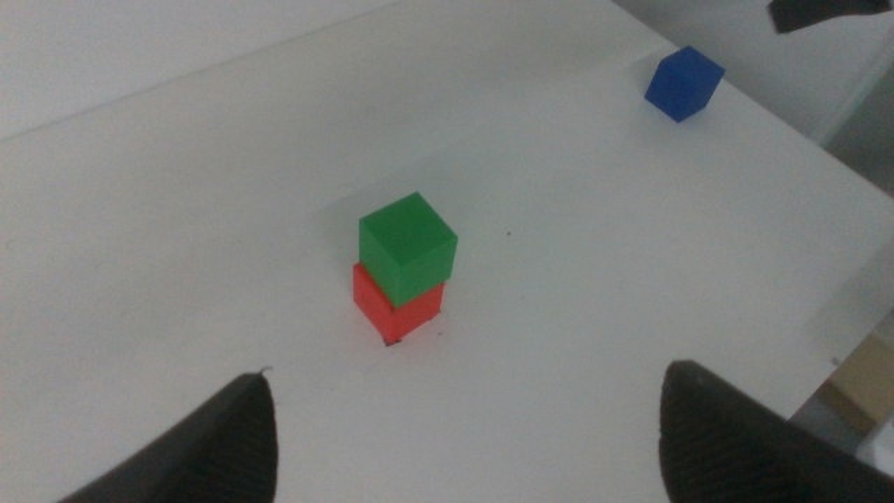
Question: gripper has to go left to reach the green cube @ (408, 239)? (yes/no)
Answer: yes

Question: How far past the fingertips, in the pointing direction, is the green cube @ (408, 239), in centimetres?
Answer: 30 centimetres forward.

